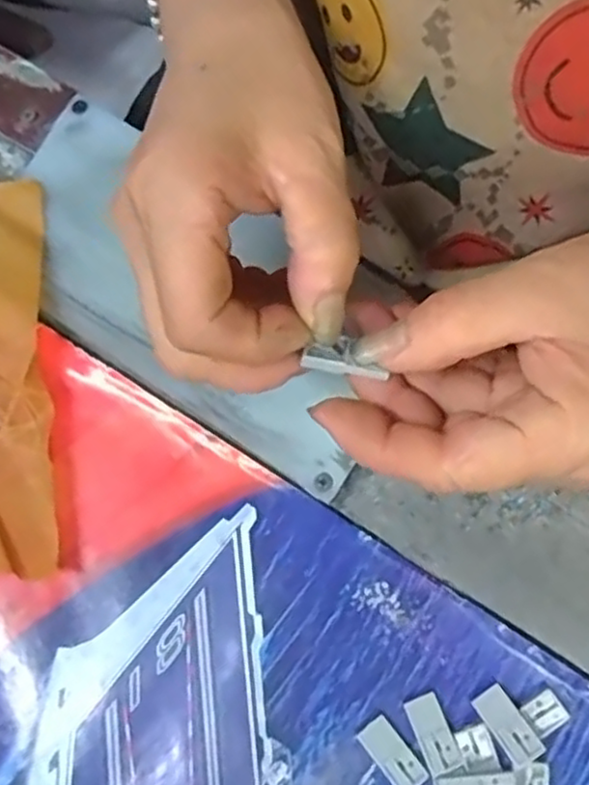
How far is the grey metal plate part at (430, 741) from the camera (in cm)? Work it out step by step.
Opposite edges: (416, 697), (450, 773)
Physical span ≈ 3.2 cm
Apparent span = sqrt((450 - 416)^2 + (773 - 697)^2) = 83 px
Focal length ≈ 700 px
Depth = focal length * physical span / apparent span = 700 * 3.2 / 83 = 27.0 cm
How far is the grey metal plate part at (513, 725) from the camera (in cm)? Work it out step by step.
Opposite edges: (485, 690), (533, 761)
Physical span ≈ 3.3 cm
Apparent span = sqrt((533 - 485)^2 + (761 - 690)^2) = 86 px
Depth = focal length * physical span / apparent span = 700 * 3.3 / 86 = 26.9 cm
